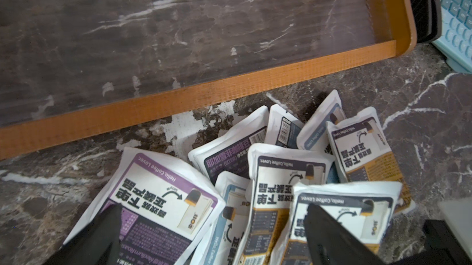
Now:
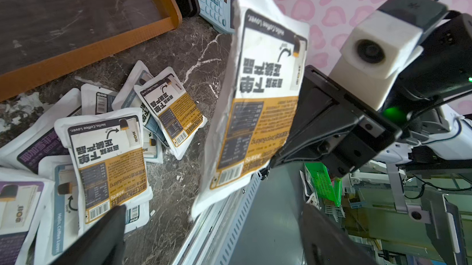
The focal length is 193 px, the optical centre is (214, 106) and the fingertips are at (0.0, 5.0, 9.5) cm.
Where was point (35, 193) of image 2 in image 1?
[209, 207]
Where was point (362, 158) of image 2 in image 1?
out of view
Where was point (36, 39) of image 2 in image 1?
[248, 49]
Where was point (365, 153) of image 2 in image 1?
out of view
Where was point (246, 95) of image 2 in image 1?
out of view
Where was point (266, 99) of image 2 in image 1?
out of view
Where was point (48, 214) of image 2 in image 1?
[210, 232]
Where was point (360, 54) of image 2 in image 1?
out of view
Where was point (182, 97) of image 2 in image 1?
[384, 157]
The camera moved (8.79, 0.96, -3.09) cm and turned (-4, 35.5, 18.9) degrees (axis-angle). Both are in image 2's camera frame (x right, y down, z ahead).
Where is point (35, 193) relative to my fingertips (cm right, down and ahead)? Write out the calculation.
In image 1: (209, 207)
Lens distortion: small
With the camera's turn undone = (209, 207) rotated by (4, -35.5, -18.9) degrees = (115, 223)
Shift in x = 115 - 35 = 80 px
Pixels from centre = 115 - 214 = -99 px
Depth = (focal length × move right - pixels from centre × move ahead) / shift = (193 × 8.79 - (-99) × (-3.09)) / 80 = (1696.47 - 305.91) / 80 = 1390.56 / 80 = 17.4 cm
Right of the camera ≈ -16.1 cm
Down from the camera ≈ 7.4 cm
From the fingertips = (right, down, depth) - fingertips = (-16.1, 7.4, 17.4) - (0.0, 5.0, 9.5) = (-16.1, 2.4, 7.9) cm
Would the fingertips close on that exact spot? no
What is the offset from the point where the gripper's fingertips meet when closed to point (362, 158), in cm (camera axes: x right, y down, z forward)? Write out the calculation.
In image 1: out of view, so can't triangulate
Estimated depth ≈ 17.0 cm
Right of the camera ≈ 13.1 cm
Down from the camera ≈ 4.4 cm
From the fingertips = (right, down, depth) - fingertips = (13.1, 4.4, 17.0) - (0.0, 5.0, 9.5) = (13.1, -0.6, 7.5) cm
Would the fingertips close on that exact spot? no
